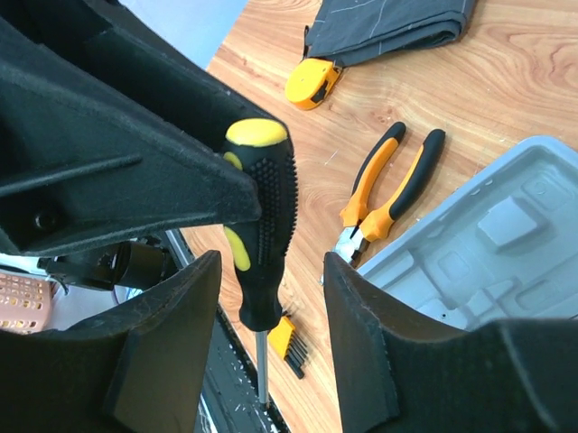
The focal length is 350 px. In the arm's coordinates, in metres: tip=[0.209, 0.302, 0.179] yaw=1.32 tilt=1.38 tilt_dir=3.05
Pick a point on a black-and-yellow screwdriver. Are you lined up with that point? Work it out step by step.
Black-and-yellow screwdriver: at (257, 148)
Going straight down, the gripper lands at: (271, 260)
Error right in the image ~ 0.037 m, ignoring height (the point only appears left of the landing spot because of the viewpoint)
Error up in the image ~ 0.012 m
Image right, in the arm's axes = (cos(yaw), sin(yaw)) = (cos(1.32), sin(1.32)) = (0.248, 0.969)
Image up, in the arm's axes = (-sin(yaw), cos(yaw)) = (-0.969, 0.248)
Move = error right * image right + error up * image up = 0.037 * (0.248, 0.969) + 0.012 * (-0.969, 0.248) = (-0.002, 0.039) m
Goal = tip + move = (0.209, 0.302) + (-0.002, 0.039) = (0.207, 0.341) m
Length of the move = sqrt((-0.002)**2 + 0.039**2) = 0.039 m
Lined up (within 0.02 m)? 0.039 >= 0.02, so no
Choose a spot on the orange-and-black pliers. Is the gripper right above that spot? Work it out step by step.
Orange-and-black pliers: at (366, 225)
Going straight down, the gripper lands at: (271, 260)
Error right in the image ~ -0.022 m, ignoring height (the point only appears right of the landing spot because of the viewpoint)
Error up in the image ~ 0.073 m
Image right, in the arm's axes = (cos(yaw), sin(yaw)) = (cos(1.32), sin(1.32)) = (0.248, 0.969)
Image up, in the arm's axes = (-sin(yaw), cos(yaw)) = (-0.969, 0.248)
Move = error right * image right + error up * image up = -0.022 * (0.248, 0.969) + 0.073 * (-0.969, 0.248) = (-0.076, -0.003) m
Goal = tip + move = (0.209, 0.302) + (-0.076, -0.003) = (0.133, 0.299) m
Length of the move = sqrt((-0.076)**2 + (-0.003)**2) = 0.076 m
Lined up (within 0.02 m)? 0.076 >= 0.02, so no
